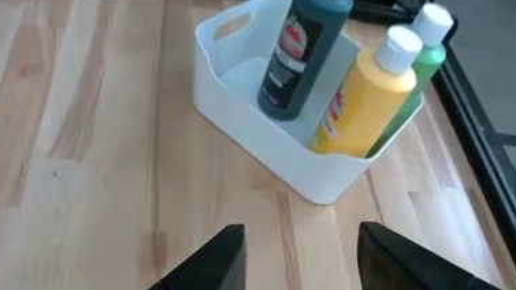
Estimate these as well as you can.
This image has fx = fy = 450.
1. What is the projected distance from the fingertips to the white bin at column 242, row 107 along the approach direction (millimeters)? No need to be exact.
Around 290 mm
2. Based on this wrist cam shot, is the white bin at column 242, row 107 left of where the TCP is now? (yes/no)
Yes
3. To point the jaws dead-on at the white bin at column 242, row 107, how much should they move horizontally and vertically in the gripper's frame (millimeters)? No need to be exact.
33 mm to the left / 27 mm down
